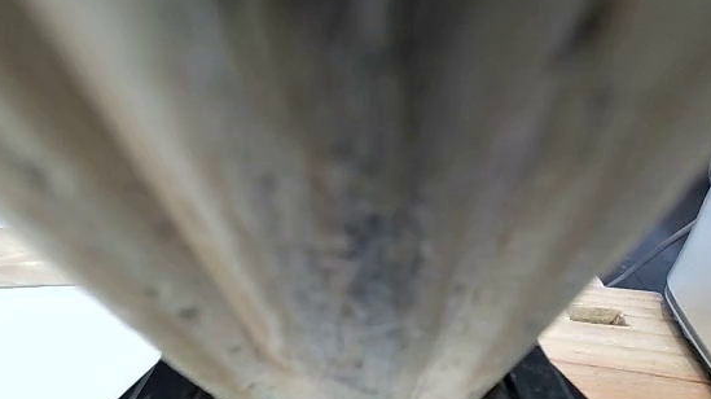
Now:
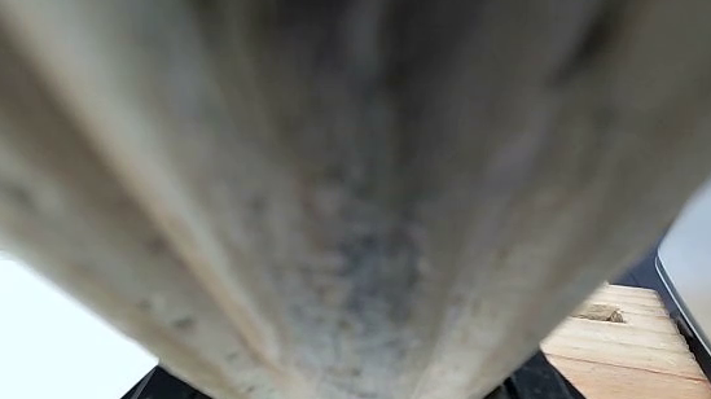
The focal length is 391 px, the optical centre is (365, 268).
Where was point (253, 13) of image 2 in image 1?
moved
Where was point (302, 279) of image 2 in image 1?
moved
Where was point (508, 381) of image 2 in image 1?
on the gripper
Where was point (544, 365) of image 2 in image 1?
on the gripper
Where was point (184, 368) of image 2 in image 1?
on the gripper
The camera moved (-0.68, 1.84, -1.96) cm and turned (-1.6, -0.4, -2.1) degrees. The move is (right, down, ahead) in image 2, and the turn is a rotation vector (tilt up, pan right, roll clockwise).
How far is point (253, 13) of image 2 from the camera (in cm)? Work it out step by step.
Match in image 1: it moved, so can't triangulate
Depth by eye ~ 3.0 cm
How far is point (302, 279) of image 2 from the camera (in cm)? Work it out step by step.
Match in image 1: it moved, so can't triangulate
Depth by eye ~ 4.8 cm
